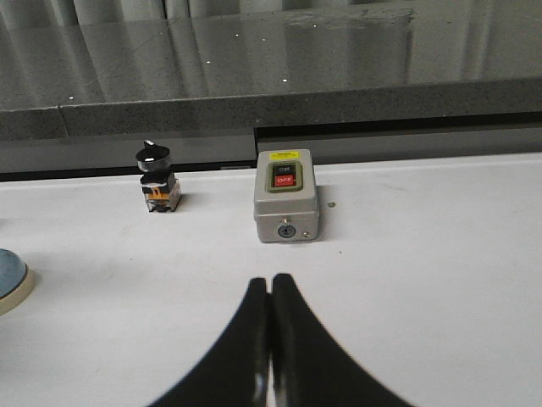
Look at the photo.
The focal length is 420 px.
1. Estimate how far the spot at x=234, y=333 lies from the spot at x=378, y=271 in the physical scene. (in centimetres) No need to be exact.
29 centimetres
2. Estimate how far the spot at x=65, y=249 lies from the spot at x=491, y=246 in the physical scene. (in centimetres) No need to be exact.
40 centimetres
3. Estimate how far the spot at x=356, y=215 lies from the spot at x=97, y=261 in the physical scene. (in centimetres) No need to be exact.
25 centimetres
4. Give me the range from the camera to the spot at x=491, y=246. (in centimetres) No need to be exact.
37 centimetres
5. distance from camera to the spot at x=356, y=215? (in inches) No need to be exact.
17 inches
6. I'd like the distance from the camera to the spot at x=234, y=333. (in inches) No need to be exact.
3 inches
